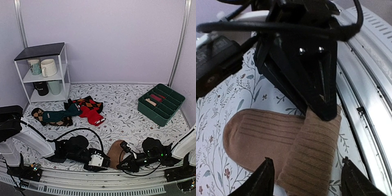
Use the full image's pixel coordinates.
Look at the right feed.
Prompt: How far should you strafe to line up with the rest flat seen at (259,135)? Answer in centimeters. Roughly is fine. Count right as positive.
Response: -6

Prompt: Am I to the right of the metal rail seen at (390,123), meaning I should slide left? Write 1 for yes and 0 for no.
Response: 0

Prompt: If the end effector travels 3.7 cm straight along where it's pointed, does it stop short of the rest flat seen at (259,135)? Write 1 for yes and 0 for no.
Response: 1

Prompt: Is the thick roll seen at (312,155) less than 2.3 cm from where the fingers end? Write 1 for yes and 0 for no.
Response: 1

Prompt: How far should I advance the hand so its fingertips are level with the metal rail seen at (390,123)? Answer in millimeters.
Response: 34

